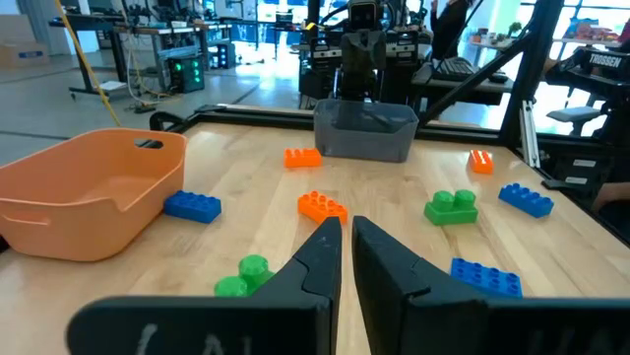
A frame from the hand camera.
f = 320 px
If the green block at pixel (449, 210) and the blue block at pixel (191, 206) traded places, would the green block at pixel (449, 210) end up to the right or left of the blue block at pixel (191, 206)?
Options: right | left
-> left
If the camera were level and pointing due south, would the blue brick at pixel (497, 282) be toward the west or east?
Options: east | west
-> west
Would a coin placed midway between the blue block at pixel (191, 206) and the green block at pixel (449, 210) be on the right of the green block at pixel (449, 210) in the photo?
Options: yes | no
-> no
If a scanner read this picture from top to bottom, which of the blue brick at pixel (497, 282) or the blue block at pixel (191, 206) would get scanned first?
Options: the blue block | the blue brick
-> the blue block
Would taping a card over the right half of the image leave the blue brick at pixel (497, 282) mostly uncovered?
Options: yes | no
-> no
